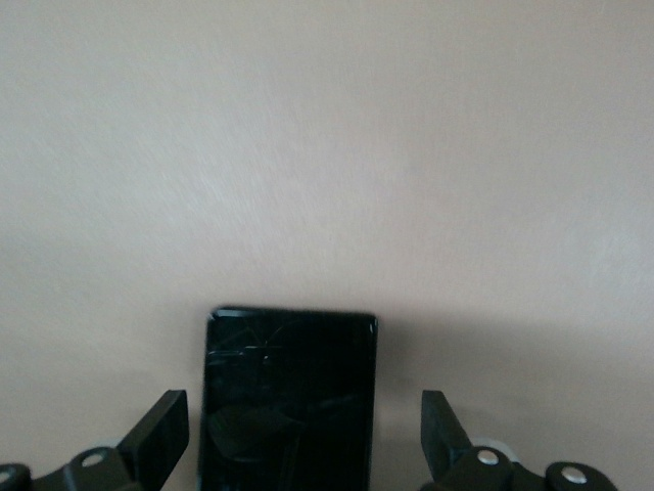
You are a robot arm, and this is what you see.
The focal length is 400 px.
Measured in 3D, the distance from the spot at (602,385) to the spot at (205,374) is 0.17 meters.
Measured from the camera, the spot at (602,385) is 0.17 meters away.
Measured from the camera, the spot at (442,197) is 0.17 meters away.
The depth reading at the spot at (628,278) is 0.17 meters.
